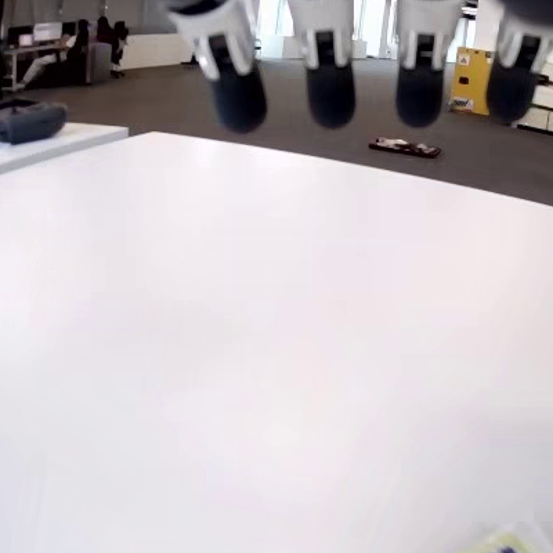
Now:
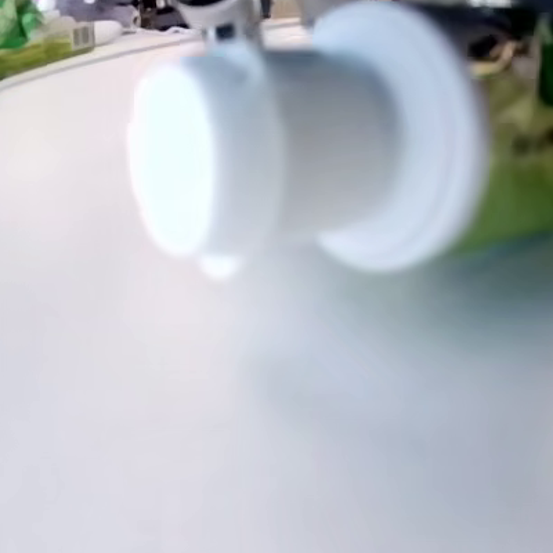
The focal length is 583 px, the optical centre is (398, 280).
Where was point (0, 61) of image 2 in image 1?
out of view
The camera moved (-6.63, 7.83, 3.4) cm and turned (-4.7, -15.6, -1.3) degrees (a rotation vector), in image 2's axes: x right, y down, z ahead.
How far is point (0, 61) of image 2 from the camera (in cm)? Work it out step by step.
In image 1: out of view, so can't triangulate
Depth by eye ~ 35.1 cm
